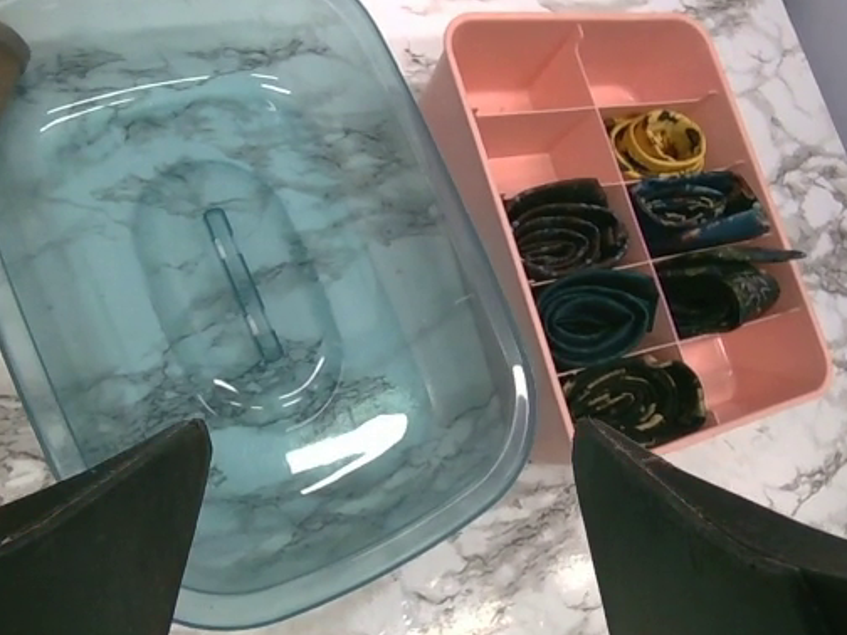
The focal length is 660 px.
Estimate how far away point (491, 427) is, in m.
0.46
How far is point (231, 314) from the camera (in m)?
0.41
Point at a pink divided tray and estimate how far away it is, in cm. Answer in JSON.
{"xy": [523, 89], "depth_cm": 51.1}
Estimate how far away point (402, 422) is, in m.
0.44
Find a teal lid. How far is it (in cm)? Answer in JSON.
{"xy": [214, 224], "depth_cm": 42.0}
